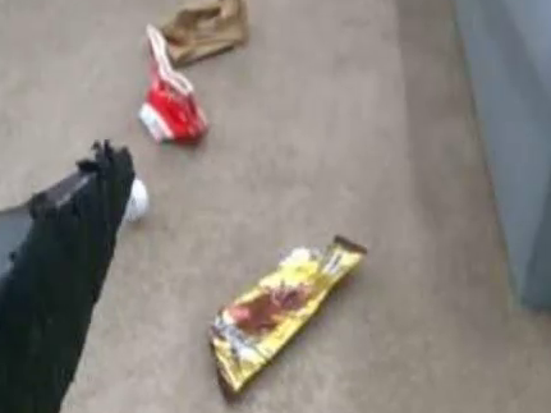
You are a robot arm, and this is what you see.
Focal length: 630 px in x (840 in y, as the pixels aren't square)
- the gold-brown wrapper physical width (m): 0.067
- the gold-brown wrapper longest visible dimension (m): 0.199
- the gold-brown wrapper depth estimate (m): 0.645
